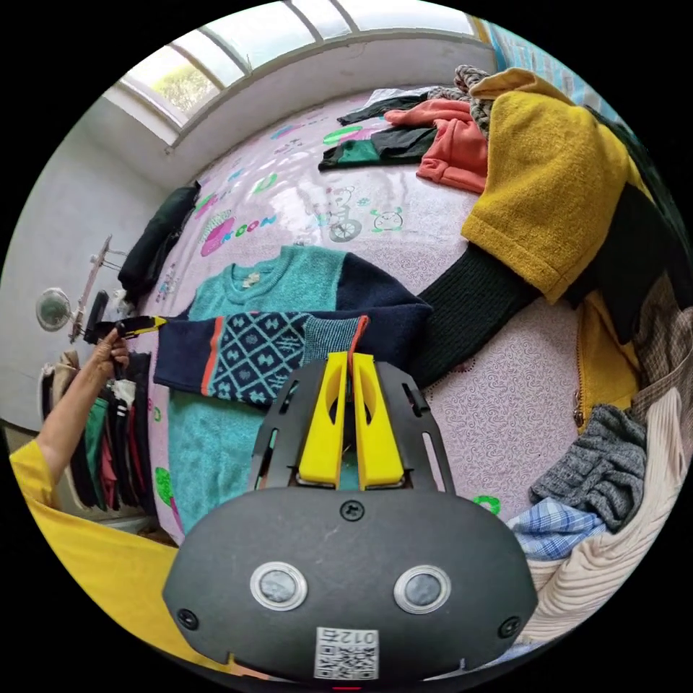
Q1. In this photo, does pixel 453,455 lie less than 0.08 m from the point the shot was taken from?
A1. no

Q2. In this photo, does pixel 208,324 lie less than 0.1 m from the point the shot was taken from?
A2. no

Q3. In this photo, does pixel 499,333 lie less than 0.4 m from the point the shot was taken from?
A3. yes

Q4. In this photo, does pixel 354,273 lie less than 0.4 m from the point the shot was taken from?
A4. yes

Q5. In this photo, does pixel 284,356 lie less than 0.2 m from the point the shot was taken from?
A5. no

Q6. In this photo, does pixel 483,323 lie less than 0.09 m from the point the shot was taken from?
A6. no

